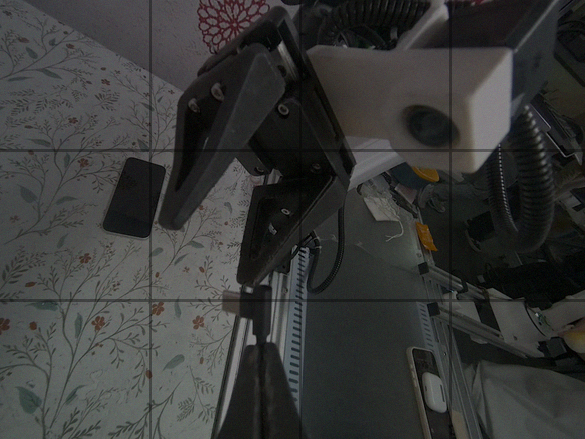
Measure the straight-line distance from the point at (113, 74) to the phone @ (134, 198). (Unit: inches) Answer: 11.8 inches
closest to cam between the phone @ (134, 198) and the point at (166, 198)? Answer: The point at (166, 198)
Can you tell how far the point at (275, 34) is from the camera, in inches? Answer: 4.2 inches
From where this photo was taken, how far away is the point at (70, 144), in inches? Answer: 14.7 inches
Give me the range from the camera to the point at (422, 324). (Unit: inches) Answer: 24.7 inches
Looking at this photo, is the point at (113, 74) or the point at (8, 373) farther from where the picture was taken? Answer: The point at (113, 74)
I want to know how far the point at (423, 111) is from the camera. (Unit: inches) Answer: 3.6 inches
